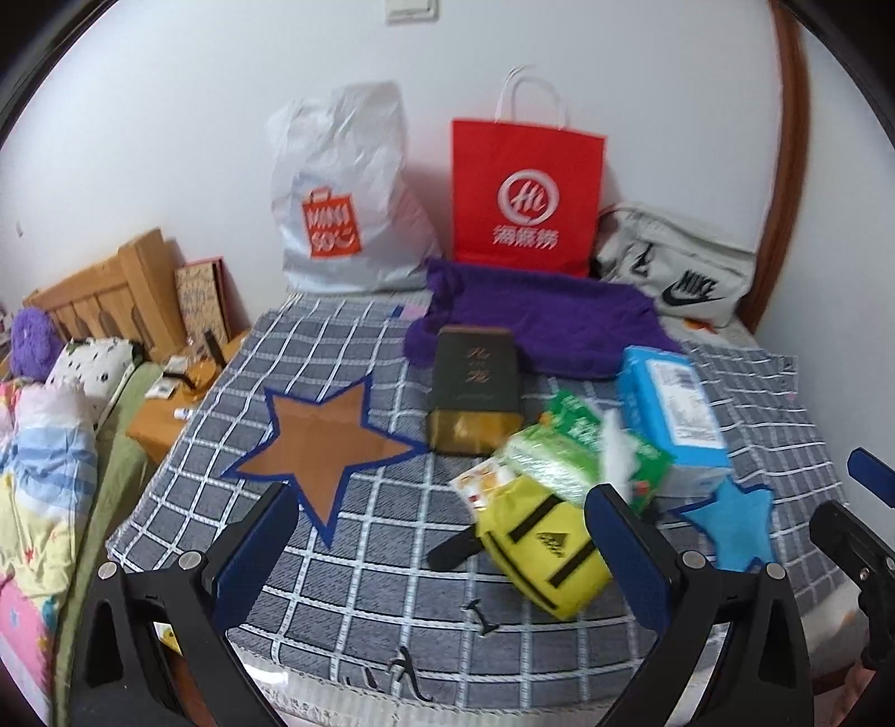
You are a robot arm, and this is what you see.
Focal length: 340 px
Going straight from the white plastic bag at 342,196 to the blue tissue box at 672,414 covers 454 millimeters.
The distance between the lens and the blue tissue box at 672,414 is 267 millimeters.
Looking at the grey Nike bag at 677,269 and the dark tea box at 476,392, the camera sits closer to the dark tea box.
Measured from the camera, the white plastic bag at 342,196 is 383 millimeters away.
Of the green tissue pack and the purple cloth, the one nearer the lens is the green tissue pack.
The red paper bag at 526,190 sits 433 millimeters from the camera.
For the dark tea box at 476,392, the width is 76 millimeters.
